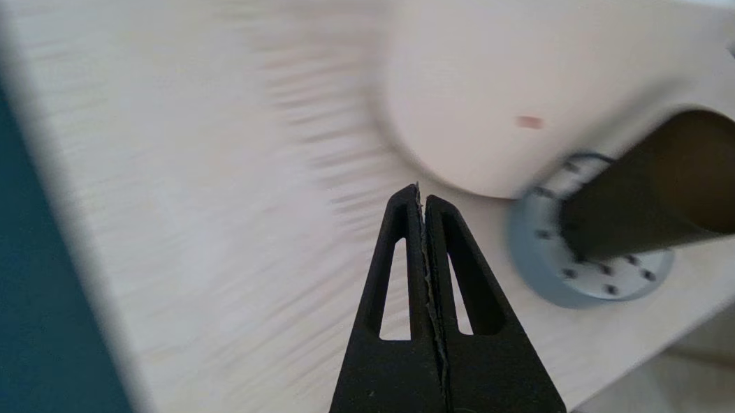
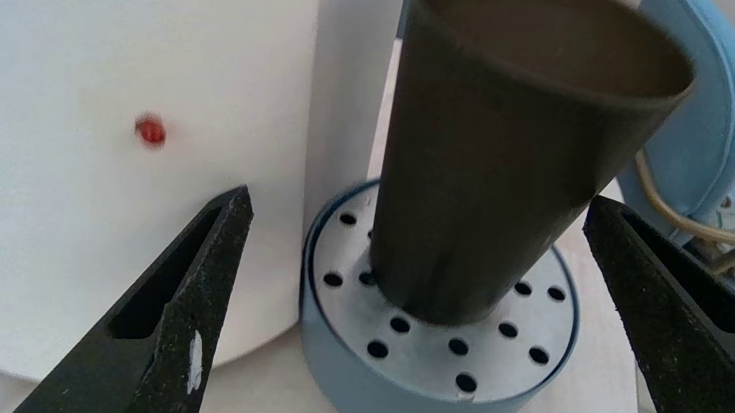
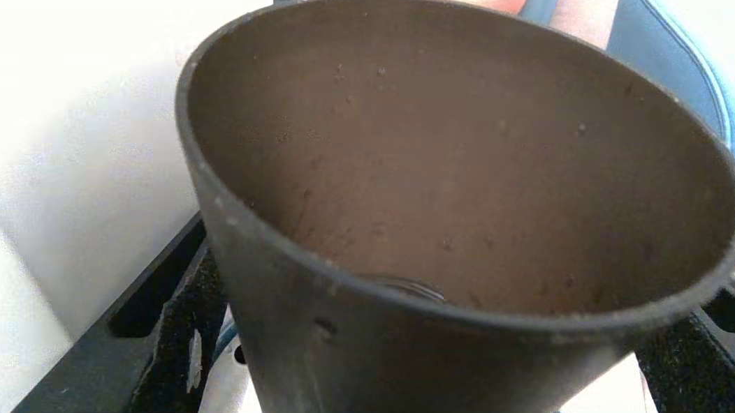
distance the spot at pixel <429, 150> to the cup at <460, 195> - 2.1 cm.
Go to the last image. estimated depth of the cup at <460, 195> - 16.7 cm.
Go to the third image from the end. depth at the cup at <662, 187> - 25.6 cm.
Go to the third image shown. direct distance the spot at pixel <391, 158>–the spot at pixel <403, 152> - 0.5 cm.
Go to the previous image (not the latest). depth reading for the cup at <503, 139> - 10.6 cm.
